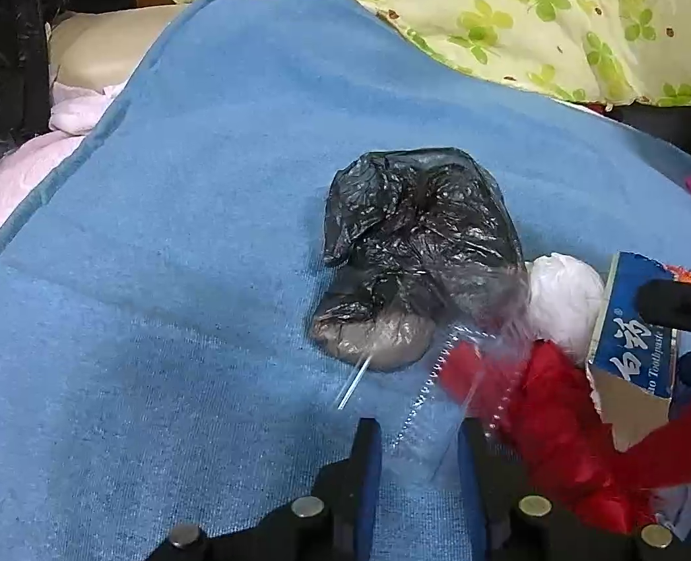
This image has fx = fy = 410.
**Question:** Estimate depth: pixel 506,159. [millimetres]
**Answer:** It's roughly 323 millimetres from the lens.

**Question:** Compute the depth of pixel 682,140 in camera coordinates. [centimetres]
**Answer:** Pixel 682,140 sits about 57.2 centimetres away.

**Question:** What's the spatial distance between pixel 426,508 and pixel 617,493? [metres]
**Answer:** Looks like 0.075 metres.

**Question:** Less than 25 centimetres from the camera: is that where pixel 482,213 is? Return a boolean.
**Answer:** True

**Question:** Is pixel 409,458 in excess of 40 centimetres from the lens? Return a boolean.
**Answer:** False

